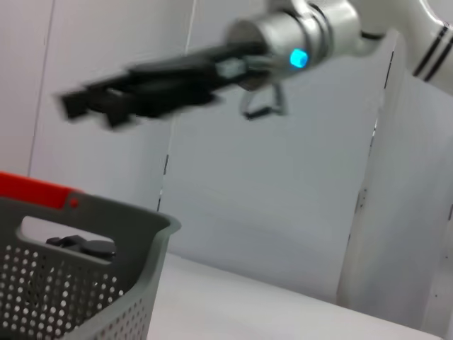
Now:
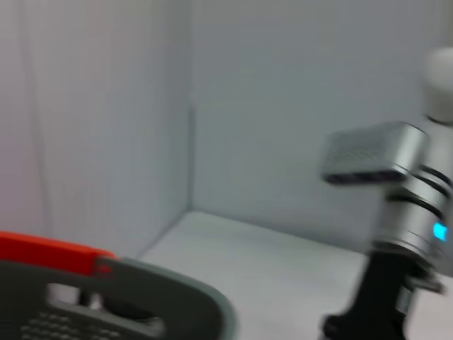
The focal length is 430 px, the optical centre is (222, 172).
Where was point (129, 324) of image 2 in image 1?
[86, 257]
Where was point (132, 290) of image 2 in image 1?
[94, 221]
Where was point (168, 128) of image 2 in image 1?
[141, 162]
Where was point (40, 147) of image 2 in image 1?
[32, 126]
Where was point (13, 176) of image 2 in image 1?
[7, 139]
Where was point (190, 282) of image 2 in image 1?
[145, 209]
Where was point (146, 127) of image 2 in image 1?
[121, 152]
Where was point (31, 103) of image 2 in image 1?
[33, 88]
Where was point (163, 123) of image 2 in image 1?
[137, 155]
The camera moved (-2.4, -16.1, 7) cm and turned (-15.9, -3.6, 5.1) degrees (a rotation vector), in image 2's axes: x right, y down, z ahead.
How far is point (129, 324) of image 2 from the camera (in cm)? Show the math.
In image 1: (86, 257)
Lens distortion: small
With the camera's turn undone = (86, 257) rotated by (15.9, 3.6, -5.1) degrees = (120, 146)
Parallax in y = 146 - 324 = -178 px
Pixels from centre = 146 - 172 = -26 px
Depth = (focal length * move down - pixels from centre * move ahead) / parallax = (430 * (-16.1) - (-26) * 7) / (-178) = (-6923 - (-182)) / (-178) = -6741 / (-178) = 37.9 cm
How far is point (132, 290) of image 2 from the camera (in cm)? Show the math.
In image 1: (94, 221)
Lens distortion: small
With the camera's turn undone = (94, 221) rotated by (15.9, 3.6, -5.1) degrees = (122, 111)
Parallax in y = 111 - 290 = -179 px
Pixels from centre = 111 - 172 = -61 px
Depth = (focal length * move down - pixels from centre * move ahead) / parallax = (430 * (-16.1) - (-61) * 7) / (-179) = (-6923 - (-427)) / (-179) = -6496 / (-179) = 36.3 cm
